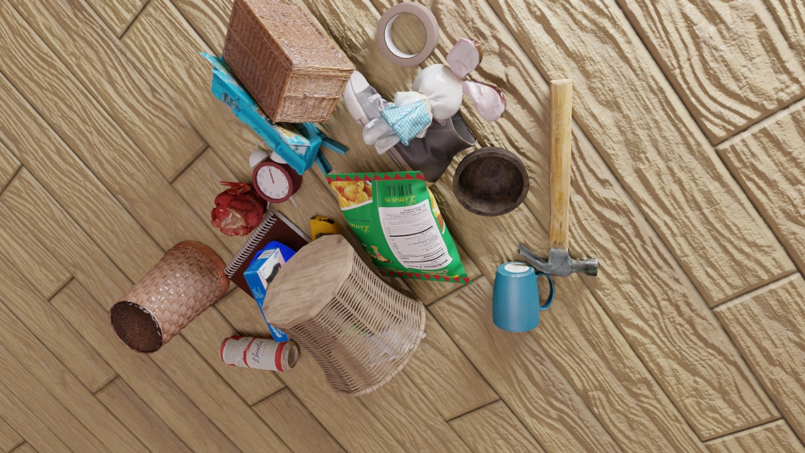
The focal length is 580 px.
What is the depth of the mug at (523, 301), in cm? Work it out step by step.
Edges: (520, 261), (520, 332)
Physical span ≈ 12.4 cm
Span in pixels = 332 - 261 = 71 px
Depth = focal length × physical span / span in pixels = 580 × 12.4 / 71 = 101.3 cm
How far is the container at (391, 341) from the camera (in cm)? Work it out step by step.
Edges: (365, 335), (424, 335)
Physical span ≈ 11.5 cm
Span in pixels = 424 - 365 = 59 px
Depth = focal length × physical span / span in pixels = 580 × 11.5 / 59 = 113.1 cm
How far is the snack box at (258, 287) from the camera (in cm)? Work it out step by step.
Edges: (281, 242), (275, 340)
Physical span ≈ 18.1 cm
Span in pixels = √((281 - 275)² + (340 - 242)²) = 98 px
Depth = focal length × physical span / span in pixels = 580 × 18.1 / 98 = 107.1 cm
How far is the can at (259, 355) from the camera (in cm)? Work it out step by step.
Edges: (220, 349), (298, 357)
Physical span ≈ 17.3 cm
Span in pixels = √((298 - 220)² + (357 - 349)²) = 78 px
Depth = focal length × physical span / span in pixels = 580 × 17.3 / 78 = 128.6 cm
